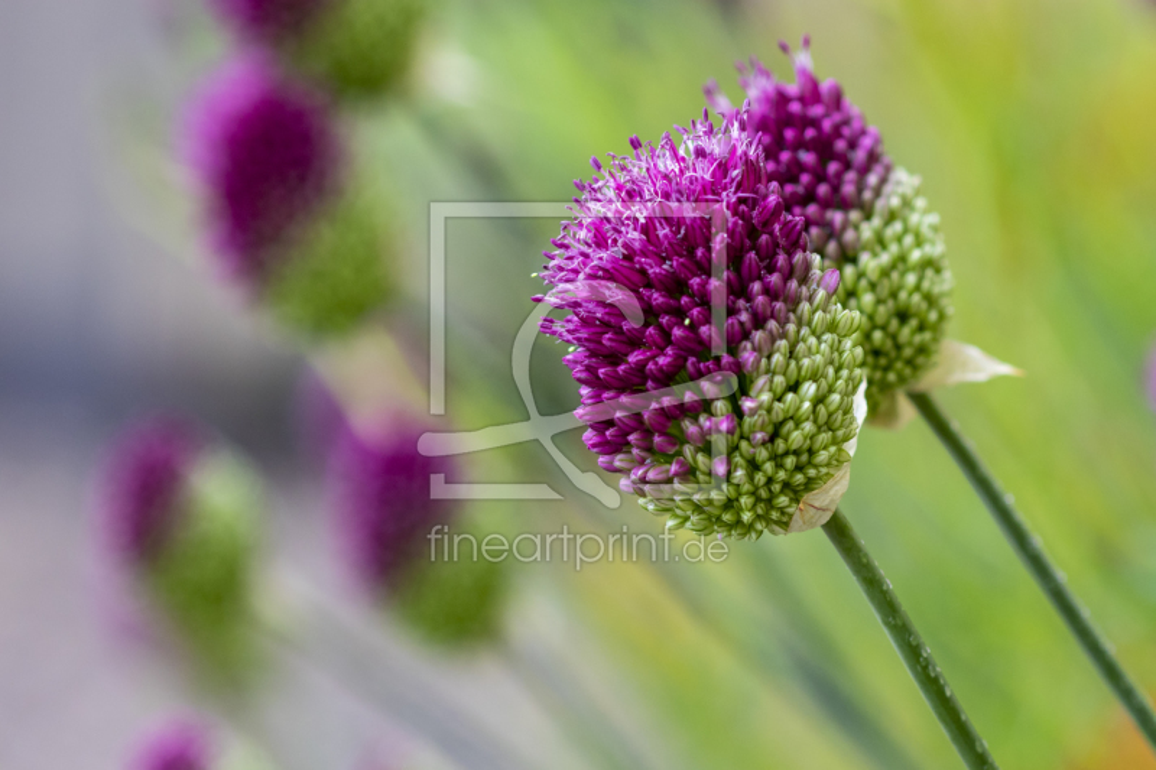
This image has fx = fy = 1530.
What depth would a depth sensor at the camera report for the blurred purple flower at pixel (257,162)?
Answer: 15.4 cm
